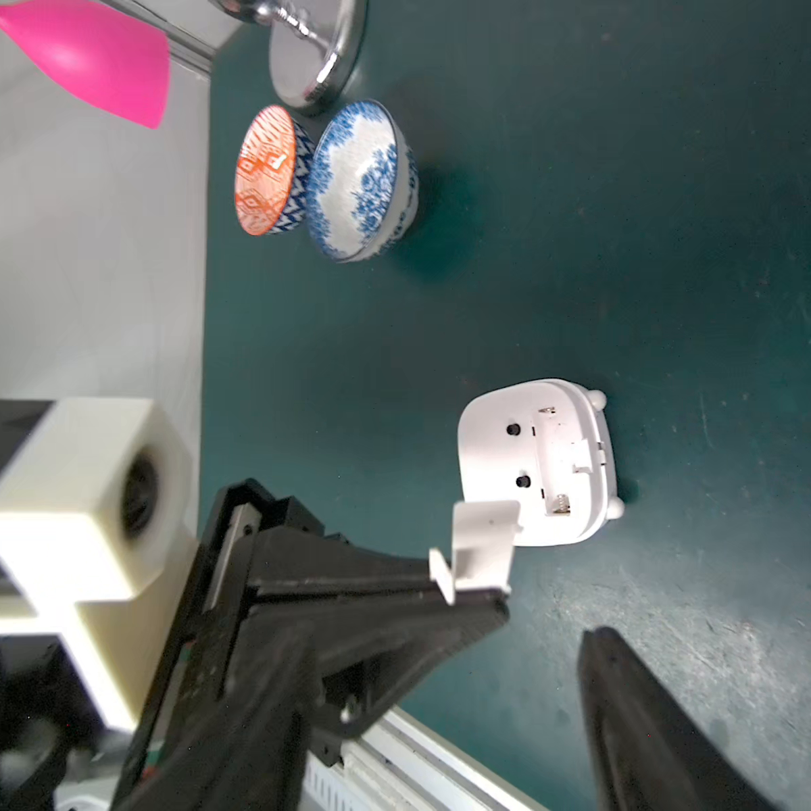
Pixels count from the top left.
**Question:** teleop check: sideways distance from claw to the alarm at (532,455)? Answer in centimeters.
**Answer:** Something like 5.4 cm to the right.

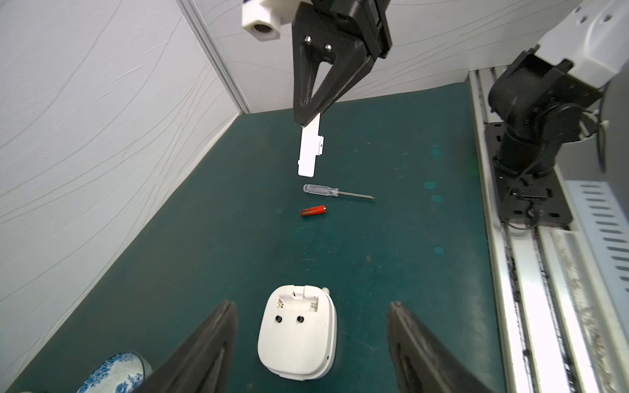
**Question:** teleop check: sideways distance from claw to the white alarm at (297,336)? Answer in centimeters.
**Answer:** Something like 1.7 cm to the left.

